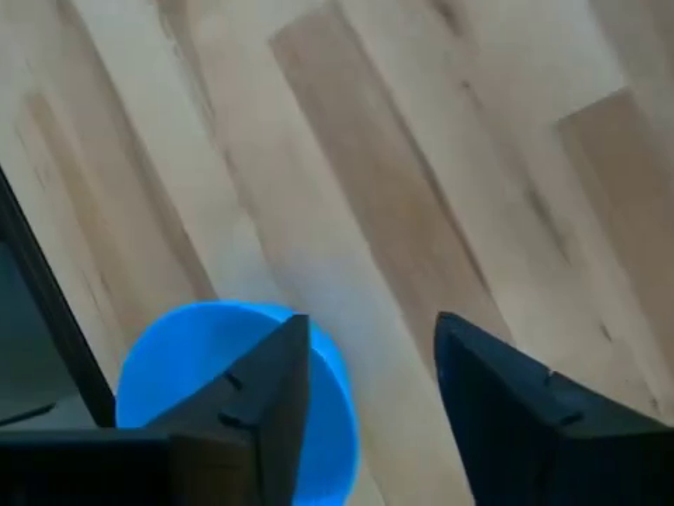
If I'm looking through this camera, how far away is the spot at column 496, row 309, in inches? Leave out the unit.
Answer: 8.6
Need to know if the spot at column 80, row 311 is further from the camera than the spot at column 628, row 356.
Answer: Yes.
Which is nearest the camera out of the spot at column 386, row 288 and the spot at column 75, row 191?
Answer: spot at column 386, row 288
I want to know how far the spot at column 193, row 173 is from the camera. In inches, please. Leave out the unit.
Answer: 9.9
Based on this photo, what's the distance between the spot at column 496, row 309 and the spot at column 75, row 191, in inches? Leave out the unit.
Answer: 9.8
